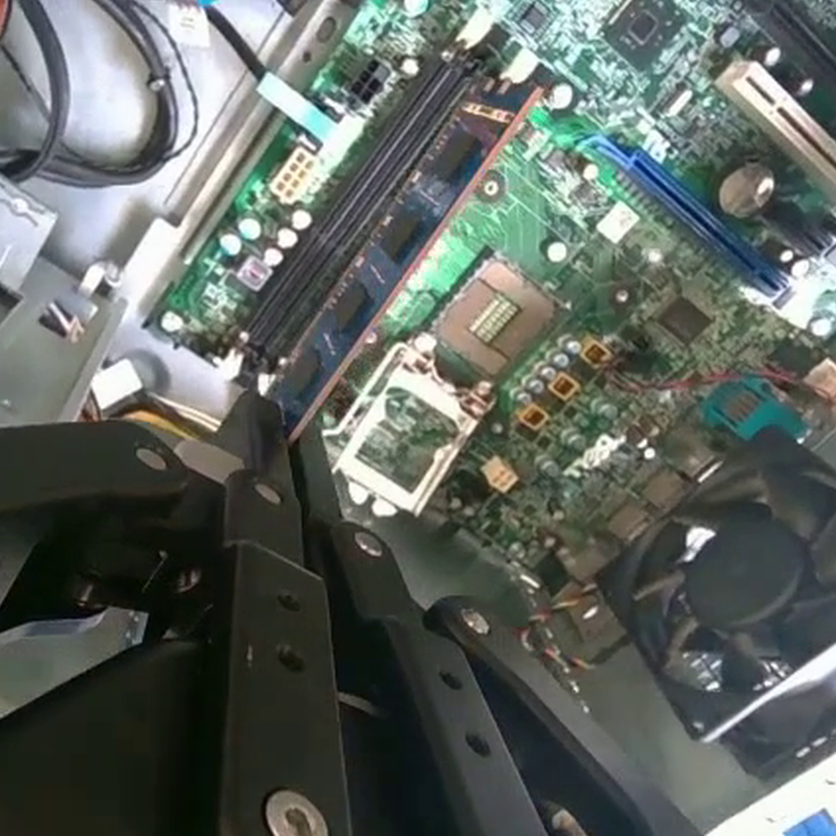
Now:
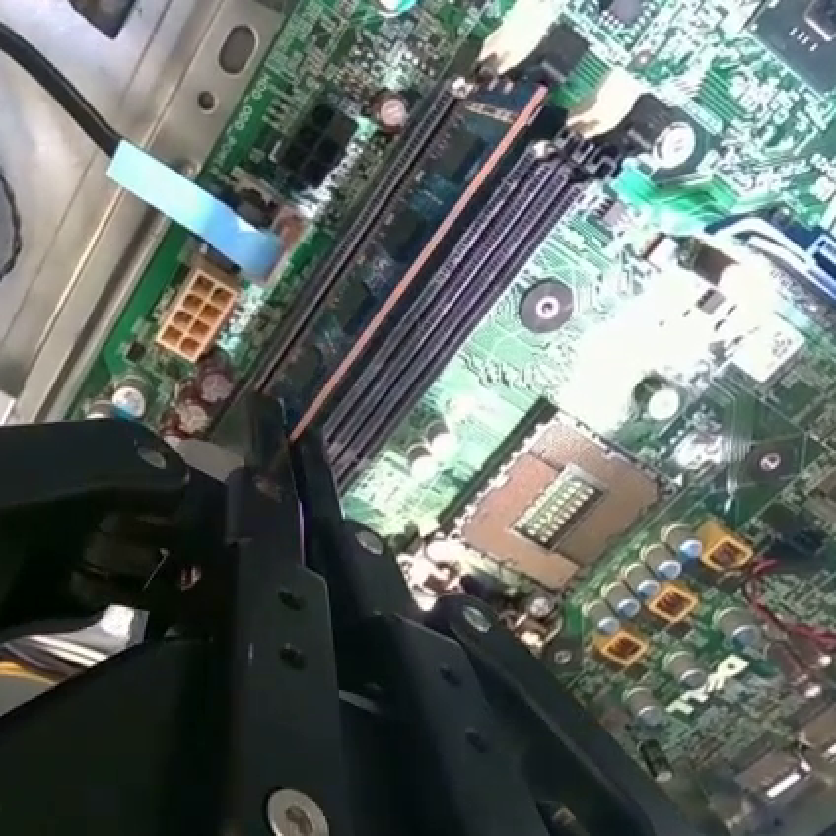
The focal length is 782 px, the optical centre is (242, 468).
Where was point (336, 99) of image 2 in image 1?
[379, 59]
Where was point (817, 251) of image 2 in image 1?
[636, 159]
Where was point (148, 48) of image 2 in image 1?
[275, 26]
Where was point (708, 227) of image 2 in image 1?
[576, 141]
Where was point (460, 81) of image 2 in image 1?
[446, 53]
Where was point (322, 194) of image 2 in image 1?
[368, 112]
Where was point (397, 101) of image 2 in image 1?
[412, 61]
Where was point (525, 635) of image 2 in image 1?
[472, 404]
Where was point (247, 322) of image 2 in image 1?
[319, 187]
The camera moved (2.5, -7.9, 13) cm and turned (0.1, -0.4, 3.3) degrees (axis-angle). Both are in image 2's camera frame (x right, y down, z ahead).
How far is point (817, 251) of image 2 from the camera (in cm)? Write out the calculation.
Same point in image 1: (636, 159)
Lens distortion: small
Without the rotation = (636, 159) rotated by (-0.1, 0.4, -3.3) degrees = (624, 137)
Parallax in x = 624 - 817 = -193 px
Pixels from centre = 624 - 242 = 382 px
Depth = (focal length * move right - pixels from centre * move ahead) / parallax = (782 * 2.5 - 382 * 13) / (-193) = (1955 - 4966) / (-193) = -3011 / (-193) = 15.6 cm
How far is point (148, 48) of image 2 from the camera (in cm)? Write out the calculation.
Same point in image 1: (275, 26)
Lens distortion: small
Without the rotation = (275, 26) rotated by (-0.1, 0.4, -3.3) degrees = (255, 26)
Parallax in x = 255 - 148 = 107 px
Pixels from centre = 255 - 242 = 13 px
Depth = (focal length * move right - pixels from centre * move ahead) / parallax = (782 * 2.5 - 13 * 13) / 107 = (1955 - 169) / 107 = 1786 / 107 = 16.7 cm
